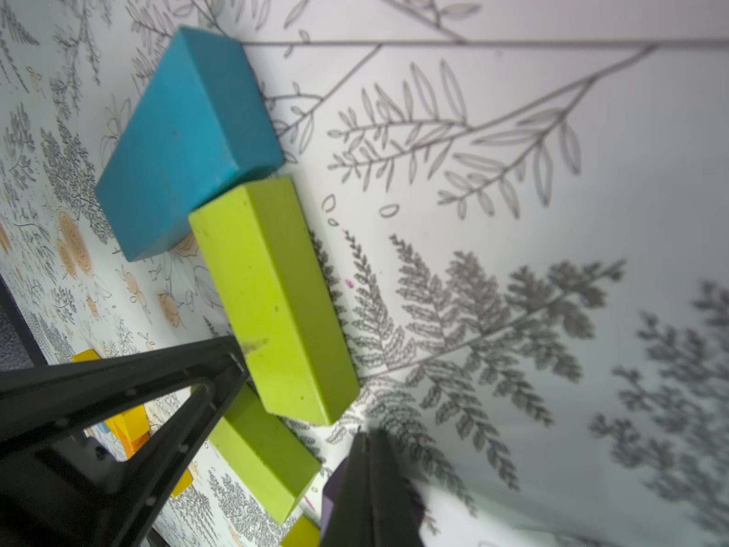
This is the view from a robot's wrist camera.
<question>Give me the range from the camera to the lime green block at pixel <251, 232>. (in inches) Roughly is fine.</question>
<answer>That's 3 inches.</answer>
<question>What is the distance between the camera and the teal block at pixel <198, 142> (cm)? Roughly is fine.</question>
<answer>The teal block at pixel <198, 142> sits about 7 centimetres away.</answer>
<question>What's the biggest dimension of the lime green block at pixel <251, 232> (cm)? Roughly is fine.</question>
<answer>It's 6 centimetres long.</answer>
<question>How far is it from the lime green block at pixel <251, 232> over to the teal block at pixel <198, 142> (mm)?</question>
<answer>About 23 millimetres, straight-line.</answer>
